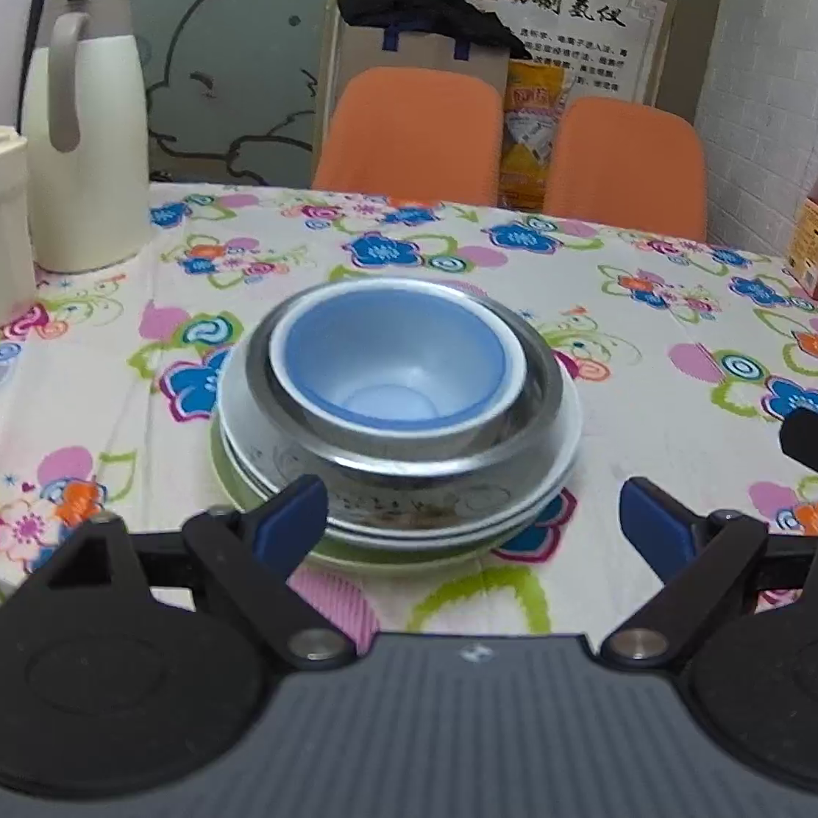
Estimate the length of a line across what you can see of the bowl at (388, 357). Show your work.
Physical size ≈ 11.6 cm
Edges: (269, 361), (525, 364)
Size in the image = √((525 − 269)² + (364 − 361)²) = 256 px
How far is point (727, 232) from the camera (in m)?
1.265
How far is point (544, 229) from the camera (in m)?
0.650
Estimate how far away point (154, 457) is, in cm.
24.5
